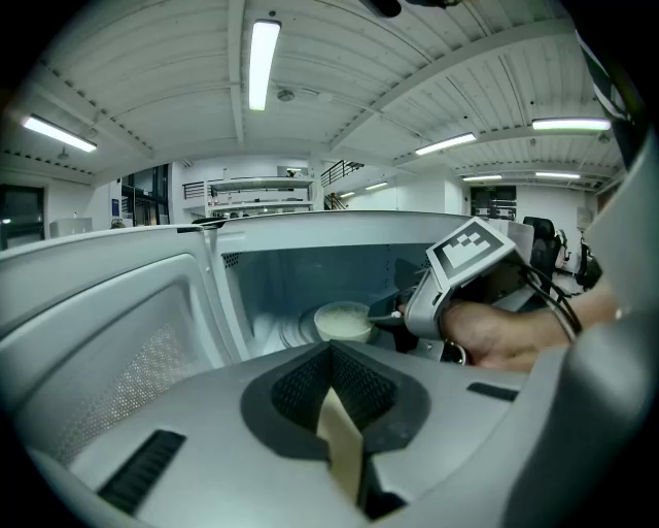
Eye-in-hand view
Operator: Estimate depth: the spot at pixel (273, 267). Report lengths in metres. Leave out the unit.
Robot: 0.373
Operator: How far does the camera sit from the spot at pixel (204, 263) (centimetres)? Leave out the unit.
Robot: 12.9
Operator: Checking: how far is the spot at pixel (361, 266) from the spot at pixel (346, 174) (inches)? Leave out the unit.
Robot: 221.7
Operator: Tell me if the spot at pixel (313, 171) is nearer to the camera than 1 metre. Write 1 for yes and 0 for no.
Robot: 0
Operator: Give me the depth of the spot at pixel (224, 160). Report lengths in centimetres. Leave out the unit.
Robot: 373.5
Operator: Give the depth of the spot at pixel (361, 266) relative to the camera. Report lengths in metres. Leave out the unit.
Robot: 0.426
